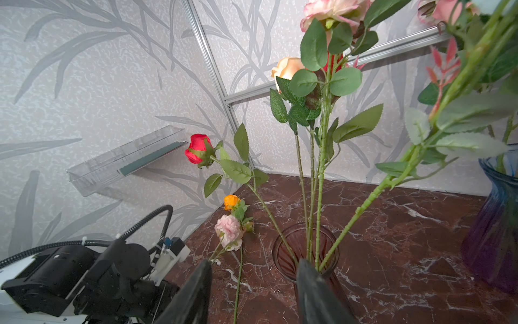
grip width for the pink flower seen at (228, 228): 0.072 m.
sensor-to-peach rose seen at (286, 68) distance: 0.274 m.
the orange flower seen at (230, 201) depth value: 0.764 m.
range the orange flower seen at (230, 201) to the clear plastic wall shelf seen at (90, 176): 0.481 m.
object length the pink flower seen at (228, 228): 0.110 m.
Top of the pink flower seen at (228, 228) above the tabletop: 0.114 m.
